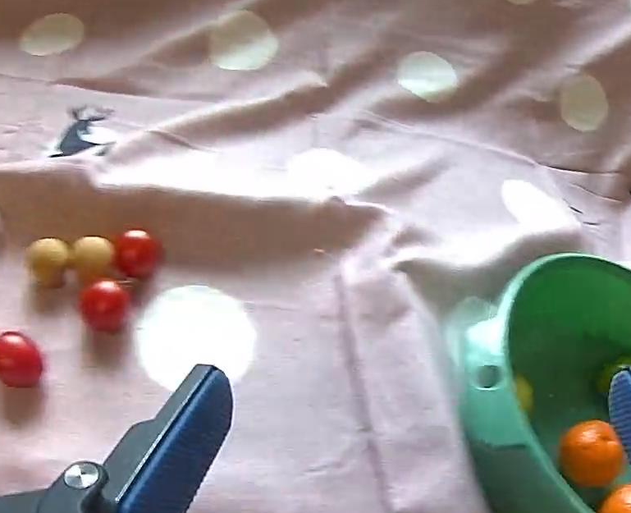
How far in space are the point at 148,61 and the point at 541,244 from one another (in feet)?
1.27

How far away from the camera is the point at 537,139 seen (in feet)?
1.73

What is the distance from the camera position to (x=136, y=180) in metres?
0.30

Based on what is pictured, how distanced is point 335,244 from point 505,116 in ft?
1.04

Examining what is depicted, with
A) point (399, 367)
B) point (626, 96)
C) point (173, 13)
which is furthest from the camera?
point (626, 96)

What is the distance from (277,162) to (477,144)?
228 millimetres

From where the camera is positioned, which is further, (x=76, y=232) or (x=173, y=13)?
(x=173, y=13)

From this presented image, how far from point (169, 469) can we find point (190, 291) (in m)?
0.22

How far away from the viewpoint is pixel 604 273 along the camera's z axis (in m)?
0.30

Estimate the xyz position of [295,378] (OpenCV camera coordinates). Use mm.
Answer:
(-13, 69, 280)

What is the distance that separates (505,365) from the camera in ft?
0.71

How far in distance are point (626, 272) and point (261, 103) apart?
0.32 meters

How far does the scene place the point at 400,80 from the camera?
499mm

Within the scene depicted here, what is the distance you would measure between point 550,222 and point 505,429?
0.30m

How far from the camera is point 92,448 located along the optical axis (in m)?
0.22

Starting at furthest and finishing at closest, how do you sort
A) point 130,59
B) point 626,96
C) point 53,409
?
point 626,96
point 130,59
point 53,409

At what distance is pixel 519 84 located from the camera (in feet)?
1.76

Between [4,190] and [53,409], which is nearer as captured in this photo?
[53,409]

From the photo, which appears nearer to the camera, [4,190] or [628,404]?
[628,404]

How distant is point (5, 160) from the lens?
0.32 metres

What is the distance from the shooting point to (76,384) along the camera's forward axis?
243 millimetres

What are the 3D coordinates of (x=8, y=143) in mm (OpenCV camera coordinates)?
(-241, -80, 328)

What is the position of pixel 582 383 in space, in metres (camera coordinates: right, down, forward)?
(0.187, 0.095, 0.316)
